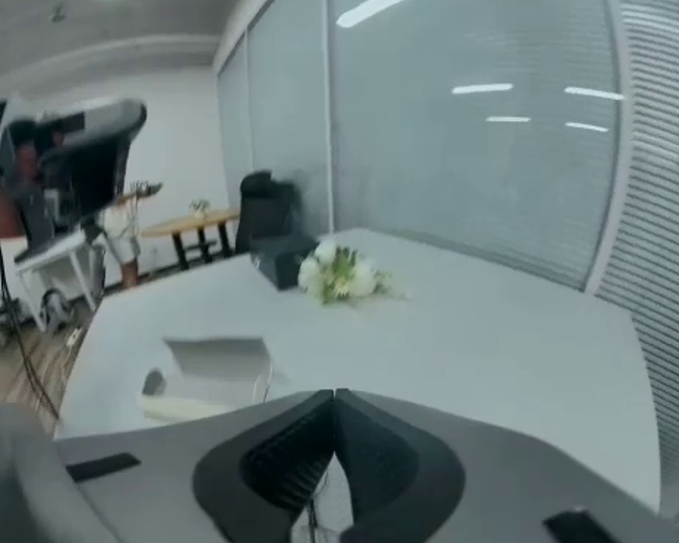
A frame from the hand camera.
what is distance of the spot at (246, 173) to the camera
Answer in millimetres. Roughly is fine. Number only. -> 2055
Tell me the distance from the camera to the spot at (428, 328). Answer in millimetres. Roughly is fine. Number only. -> 355
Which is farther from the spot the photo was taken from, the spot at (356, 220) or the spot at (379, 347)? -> spot at (356, 220)
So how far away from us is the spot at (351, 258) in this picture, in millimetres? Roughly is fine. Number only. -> 523
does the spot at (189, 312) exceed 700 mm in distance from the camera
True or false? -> False.
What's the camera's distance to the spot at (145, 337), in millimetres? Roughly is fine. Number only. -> 336
